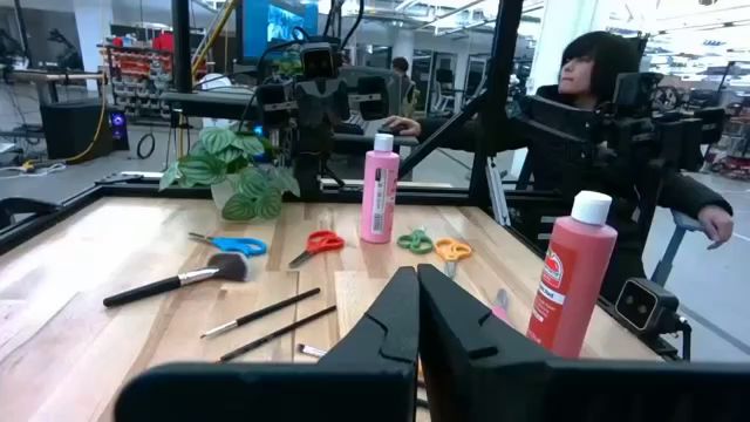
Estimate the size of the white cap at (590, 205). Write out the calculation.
Actual span ≈ 2.7 cm
Opposite edges: (587, 223), (594, 192)
Span in pixels = √((594 - 587)² + (223 - 192)²) = 32 px
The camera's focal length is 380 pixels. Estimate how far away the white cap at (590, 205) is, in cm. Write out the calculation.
Distance = focal length × actual span / span in pixels = 380 × 2.7 / 32 = 32.1 cm
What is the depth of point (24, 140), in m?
4.279
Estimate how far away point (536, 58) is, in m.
3.413
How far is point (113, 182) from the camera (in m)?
0.708
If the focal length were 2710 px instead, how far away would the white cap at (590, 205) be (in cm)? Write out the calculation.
Distance = focal length × actual span / span in pixels = 2710 × 2.7 / 32 = 228.7 cm
